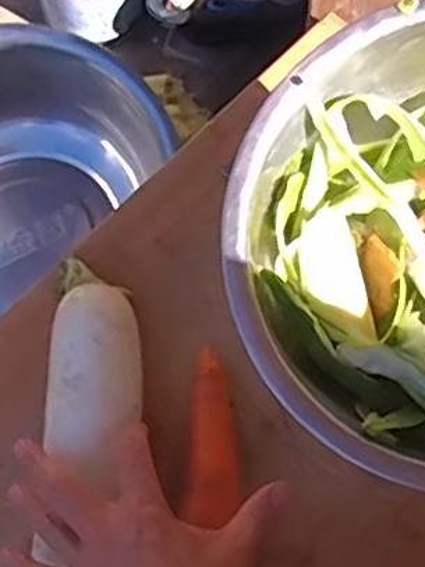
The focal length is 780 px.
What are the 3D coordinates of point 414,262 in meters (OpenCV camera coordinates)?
(0.116, -0.011, 0.452)

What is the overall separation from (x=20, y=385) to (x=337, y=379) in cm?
23.4

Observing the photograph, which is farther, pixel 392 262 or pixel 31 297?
pixel 31 297

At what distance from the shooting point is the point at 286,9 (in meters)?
0.795

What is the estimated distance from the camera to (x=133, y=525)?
397 mm

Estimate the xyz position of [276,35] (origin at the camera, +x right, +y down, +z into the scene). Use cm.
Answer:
(6.5, -25.1, 82.3)

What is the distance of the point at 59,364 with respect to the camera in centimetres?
49.3

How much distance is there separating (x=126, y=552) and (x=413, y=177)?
0.257m

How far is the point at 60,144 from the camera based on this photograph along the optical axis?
77.7cm

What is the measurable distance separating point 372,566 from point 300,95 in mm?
299

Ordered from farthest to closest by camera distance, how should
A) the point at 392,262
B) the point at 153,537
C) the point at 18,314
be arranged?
the point at 18,314, the point at 392,262, the point at 153,537

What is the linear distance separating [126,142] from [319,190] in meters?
0.346

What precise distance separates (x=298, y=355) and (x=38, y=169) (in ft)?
1.495

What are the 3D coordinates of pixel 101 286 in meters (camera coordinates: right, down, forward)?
(-0.076, 0.003, 0.528)

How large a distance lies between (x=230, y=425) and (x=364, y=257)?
145 mm

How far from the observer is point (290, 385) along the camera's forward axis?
40.0 cm

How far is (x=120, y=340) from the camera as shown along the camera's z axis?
506 millimetres

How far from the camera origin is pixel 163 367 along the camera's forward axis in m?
0.561

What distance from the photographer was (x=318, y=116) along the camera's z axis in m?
0.436

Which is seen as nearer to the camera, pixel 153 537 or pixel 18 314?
pixel 153 537

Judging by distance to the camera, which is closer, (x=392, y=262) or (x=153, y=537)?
(x=153, y=537)

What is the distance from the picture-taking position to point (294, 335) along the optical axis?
0.427m

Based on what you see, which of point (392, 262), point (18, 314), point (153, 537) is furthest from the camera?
point (18, 314)
